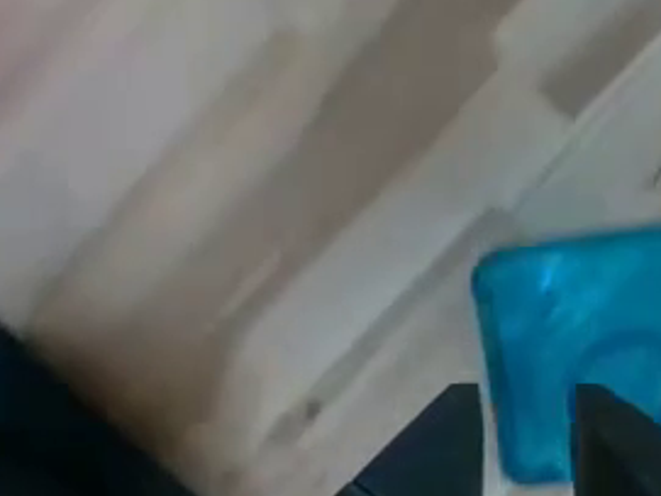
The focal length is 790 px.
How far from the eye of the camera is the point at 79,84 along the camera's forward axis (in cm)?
31.2

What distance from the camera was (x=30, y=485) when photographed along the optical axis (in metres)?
0.298

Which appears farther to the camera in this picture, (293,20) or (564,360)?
(293,20)

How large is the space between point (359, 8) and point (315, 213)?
7.7cm

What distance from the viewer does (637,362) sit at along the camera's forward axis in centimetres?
18.8

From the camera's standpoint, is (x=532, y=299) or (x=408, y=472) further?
(x=532, y=299)

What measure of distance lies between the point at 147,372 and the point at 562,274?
0.184 metres

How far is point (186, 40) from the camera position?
304 mm

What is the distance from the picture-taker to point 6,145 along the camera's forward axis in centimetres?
31.9

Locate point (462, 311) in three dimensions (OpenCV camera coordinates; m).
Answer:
(0.051, 0.024, 0.301)

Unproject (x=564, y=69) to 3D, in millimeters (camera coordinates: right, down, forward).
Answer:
(86, -66, 284)

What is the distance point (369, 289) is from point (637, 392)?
13.4 centimetres

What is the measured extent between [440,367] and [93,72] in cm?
16.9

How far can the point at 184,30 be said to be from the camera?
30.4 centimetres

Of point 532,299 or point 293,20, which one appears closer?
point 532,299

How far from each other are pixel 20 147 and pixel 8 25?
1.73 inches

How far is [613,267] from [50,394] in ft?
0.695

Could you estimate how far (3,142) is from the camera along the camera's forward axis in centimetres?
31.9

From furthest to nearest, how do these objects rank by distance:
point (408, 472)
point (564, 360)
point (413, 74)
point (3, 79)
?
1. point (3, 79)
2. point (413, 74)
3. point (564, 360)
4. point (408, 472)

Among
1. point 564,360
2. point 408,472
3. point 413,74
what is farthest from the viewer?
point 413,74

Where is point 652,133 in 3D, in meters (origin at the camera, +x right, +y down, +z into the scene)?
(0.120, -0.043, 0.282)

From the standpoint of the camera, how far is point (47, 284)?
32.4 cm

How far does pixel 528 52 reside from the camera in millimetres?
285
